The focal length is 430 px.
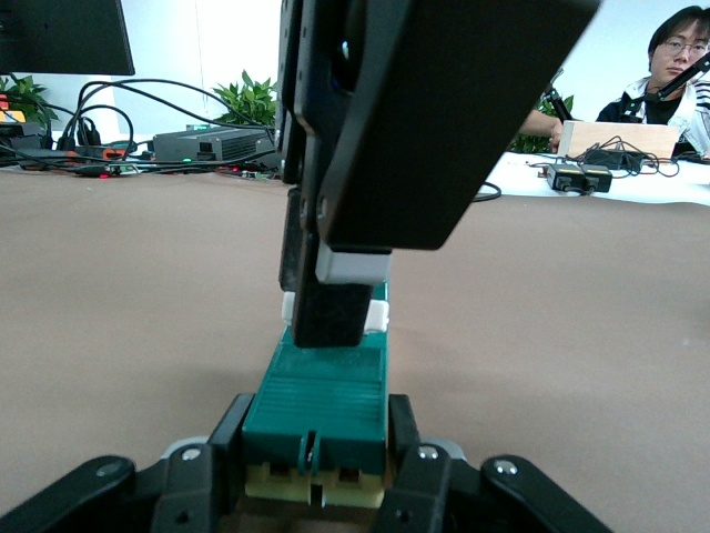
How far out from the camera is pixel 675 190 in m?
0.757

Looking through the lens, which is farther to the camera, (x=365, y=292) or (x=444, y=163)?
(x=365, y=292)

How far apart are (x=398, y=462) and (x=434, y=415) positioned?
60 millimetres

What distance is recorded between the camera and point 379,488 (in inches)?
5.15

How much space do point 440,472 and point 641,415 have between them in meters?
0.128

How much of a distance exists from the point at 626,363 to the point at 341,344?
161 mm

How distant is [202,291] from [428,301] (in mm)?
150

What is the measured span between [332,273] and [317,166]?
0.032 metres

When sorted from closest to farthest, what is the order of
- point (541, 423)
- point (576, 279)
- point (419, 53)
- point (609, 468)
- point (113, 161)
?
1. point (419, 53)
2. point (609, 468)
3. point (541, 423)
4. point (576, 279)
5. point (113, 161)

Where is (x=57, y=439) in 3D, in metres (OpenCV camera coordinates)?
(-0.114, 0.063, 0.161)

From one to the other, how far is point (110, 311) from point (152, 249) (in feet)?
0.369

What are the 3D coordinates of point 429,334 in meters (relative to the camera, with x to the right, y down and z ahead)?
(0.040, 0.036, 0.242)

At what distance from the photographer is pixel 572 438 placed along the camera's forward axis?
171 mm

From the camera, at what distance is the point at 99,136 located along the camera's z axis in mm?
769

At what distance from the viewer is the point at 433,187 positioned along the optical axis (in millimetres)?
104

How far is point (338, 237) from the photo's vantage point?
0.112 m

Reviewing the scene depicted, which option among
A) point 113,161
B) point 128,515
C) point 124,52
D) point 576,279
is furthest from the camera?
point 124,52

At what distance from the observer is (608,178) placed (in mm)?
704

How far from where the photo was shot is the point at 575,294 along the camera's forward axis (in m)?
0.299

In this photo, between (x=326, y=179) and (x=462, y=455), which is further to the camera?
(x=462, y=455)

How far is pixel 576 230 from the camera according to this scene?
0.450 metres

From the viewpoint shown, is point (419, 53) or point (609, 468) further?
point (609, 468)

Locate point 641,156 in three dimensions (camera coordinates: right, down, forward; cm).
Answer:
(64.3, -26.2, 96.6)
